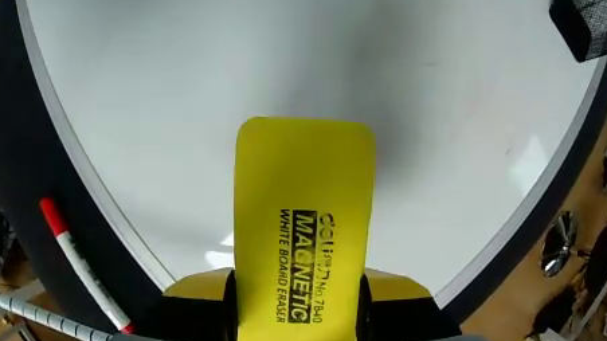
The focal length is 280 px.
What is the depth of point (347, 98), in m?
0.184
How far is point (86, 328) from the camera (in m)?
0.184
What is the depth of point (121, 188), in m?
0.181
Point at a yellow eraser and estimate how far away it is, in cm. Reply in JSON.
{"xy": [304, 177], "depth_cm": 9.3}
